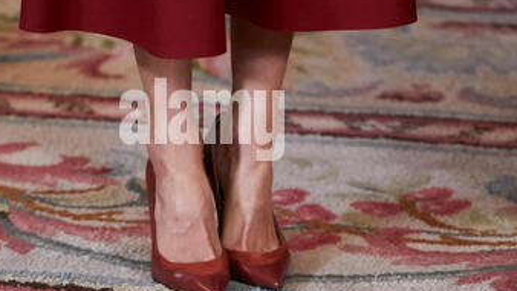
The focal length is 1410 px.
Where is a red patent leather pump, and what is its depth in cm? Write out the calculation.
Position in the image: (248, 259)
Edge pixels: (204, 147), (273, 288)
Size in the image = sqrt((273 - 204)^2 + (288 - 147)^2) = 157 px
Real size ≈ 18.0 cm
Distance = focal length * real size / size in the image = 1410 * 18.0 / 157 = 161.7 cm
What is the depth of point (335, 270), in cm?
167.0
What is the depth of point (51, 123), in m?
2.053
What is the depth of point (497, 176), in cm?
191.8
